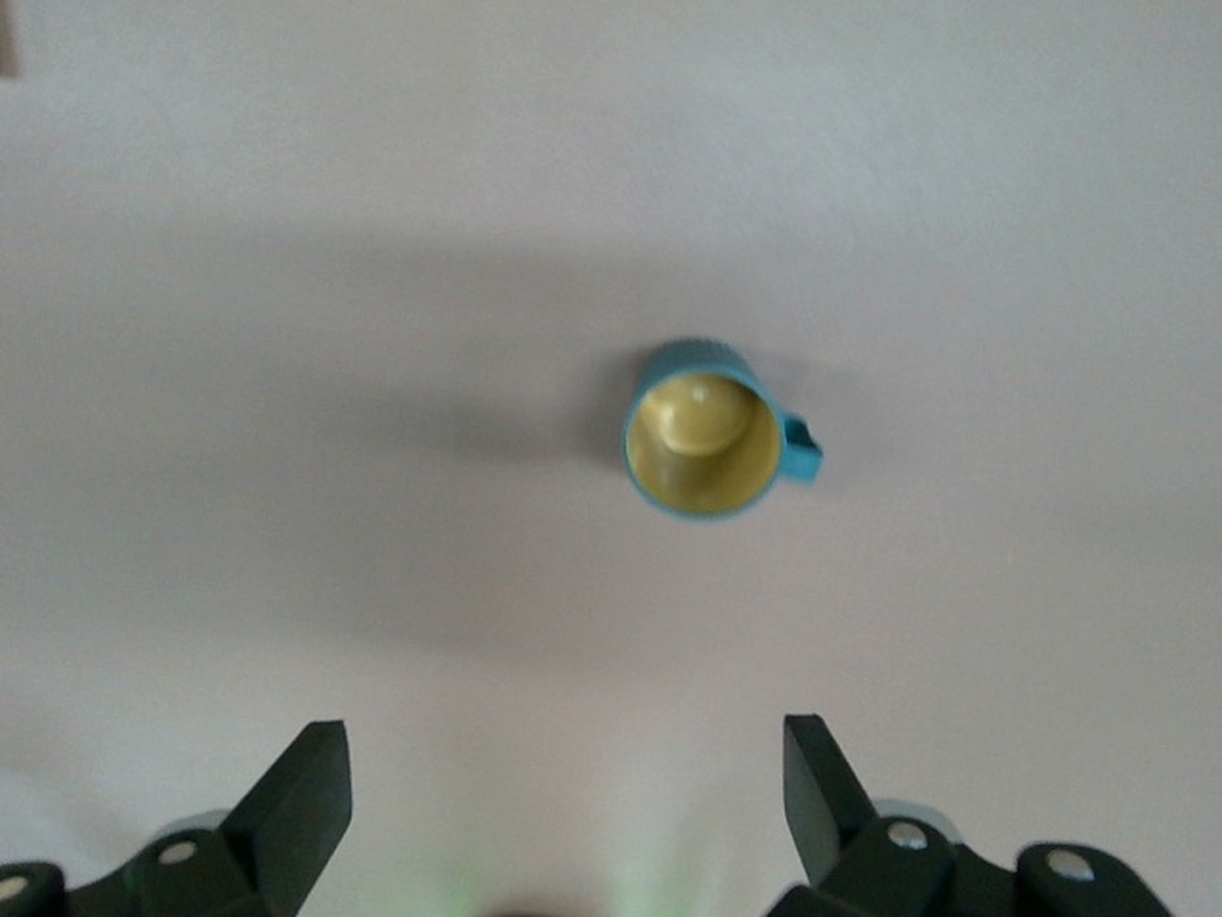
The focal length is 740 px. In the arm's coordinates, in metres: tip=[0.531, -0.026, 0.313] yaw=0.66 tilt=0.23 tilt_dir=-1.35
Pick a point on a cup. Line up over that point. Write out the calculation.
Cup: pixel (711, 440)
Spot straight below the gripper: (636, 424)
Error right in the image ≈ 0.042 m
Error up in the image ≈ -0.024 m
Image right, in the arm's axes = (cos(yaw), sin(yaw)) = (cos(0.66), sin(0.66)) = (0.790, 0.613)
Image up, in the arm's axes = (-sin(yaw), cos(yaw)) = (-0.613, 0.790)
Move = error right × image right + error up × image up = 0.042 × (0.790, 0.613) + (-0.024) × (-0.613, 0.790) = (0.048, 0.007) m
Goal = tip + move = (0.531, -0.026) + (0.048, 0.007) = (0.579, -0.019) m
Length of the move = √(0.048² + 0.007²) = 0.049 m
Already lined up (within 0.02 m)? 0.049 ≥ 0.02, so no
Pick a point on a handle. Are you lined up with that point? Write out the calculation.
Handle: pixel (804, 457)
Spot straight below the gripper: (636, 424)
Error right in the image ≈ 0.091 m
Error up in the image ≈ -0.017 m
Image right, in the arm's axes = (cos(yaw), sin(yaw)) = (cos(0.66), sin(0.66)) = (0.790, 0.613)
Image up, in the arm's axes = (-sin(yaw), cos(yaw)) = (-0.613, 0.790)
Move = error right × image right + error up × image up = 0.091 × (0.790, 0.613) + (-0.017) × (-0.613, 0.790) = (0.082, 0.042) m
Goal = tip + move = (0.531, -0.026) + (0.082, 0.042) = (0.613, 0.016) m
Length of the move = √(0.082² + 0.042²) = 0.092 m
Lined up (within 0.02 m)? 0.092 ≥ 0.02, so no
